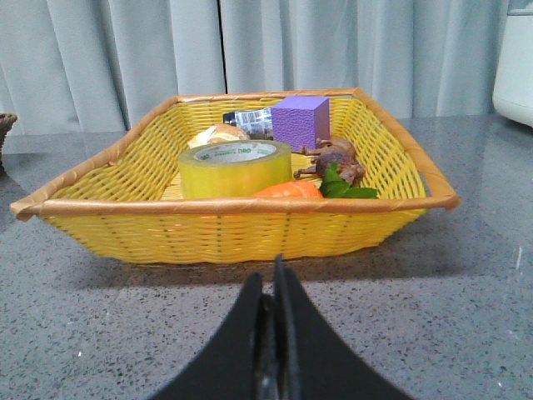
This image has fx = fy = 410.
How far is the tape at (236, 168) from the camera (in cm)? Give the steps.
True size ≈ 10.4 cm
Edges: (179, 172), (291, 164)
Size in pixels = √((291 − 179)² + (172 − 164)²) = 112 px
Distance from the camera = focal length × true size / size in pixels = 410 × 10.4 / 112 = 38.1 cm
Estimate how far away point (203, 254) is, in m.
0.305
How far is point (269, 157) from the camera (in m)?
0.371
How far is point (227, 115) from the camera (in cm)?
57.2
